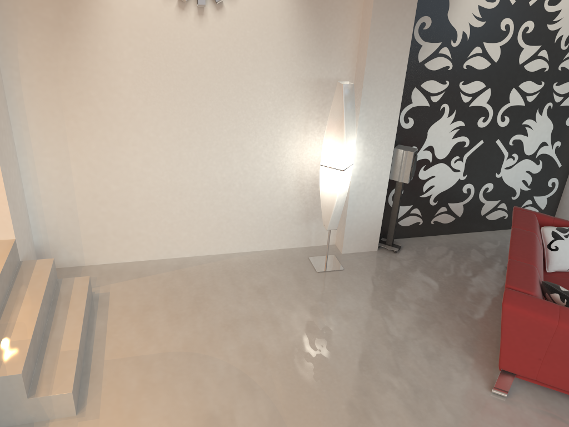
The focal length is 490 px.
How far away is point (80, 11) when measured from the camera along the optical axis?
12.2 feet

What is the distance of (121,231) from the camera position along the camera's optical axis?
15.0 feet

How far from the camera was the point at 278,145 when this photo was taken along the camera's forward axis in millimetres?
4597

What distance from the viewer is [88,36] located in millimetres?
3795

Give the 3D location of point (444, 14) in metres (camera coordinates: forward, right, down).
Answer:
(4.45, 1.45, -1.80)

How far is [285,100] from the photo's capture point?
174 inches

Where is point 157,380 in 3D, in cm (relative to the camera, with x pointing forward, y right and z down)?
(341, -88, 116)

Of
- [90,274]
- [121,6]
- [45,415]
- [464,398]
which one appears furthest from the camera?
[90,274]

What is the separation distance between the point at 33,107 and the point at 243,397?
2767mm

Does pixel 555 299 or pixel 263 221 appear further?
pixel 263 221

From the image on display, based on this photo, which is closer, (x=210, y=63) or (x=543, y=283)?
(x=543, y=283)

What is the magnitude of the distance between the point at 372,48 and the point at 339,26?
347 millimetres

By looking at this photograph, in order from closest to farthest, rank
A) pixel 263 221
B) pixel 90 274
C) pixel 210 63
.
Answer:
pixel 210 63
pixel 90 274
pixel 263 221

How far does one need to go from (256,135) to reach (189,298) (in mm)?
1567

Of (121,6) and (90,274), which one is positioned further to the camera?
(90,274)

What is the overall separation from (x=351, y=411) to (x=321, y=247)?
216 centimetres

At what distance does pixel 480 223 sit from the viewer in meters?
5.67

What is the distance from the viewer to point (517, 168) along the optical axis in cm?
545

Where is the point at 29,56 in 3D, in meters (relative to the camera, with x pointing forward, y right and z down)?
(3.75, -1.94, -1.20)

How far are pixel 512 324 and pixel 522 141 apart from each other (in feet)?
8.92

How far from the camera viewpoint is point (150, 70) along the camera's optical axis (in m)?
4.02

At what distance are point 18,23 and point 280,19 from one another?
1996mm

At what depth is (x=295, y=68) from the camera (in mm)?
4320
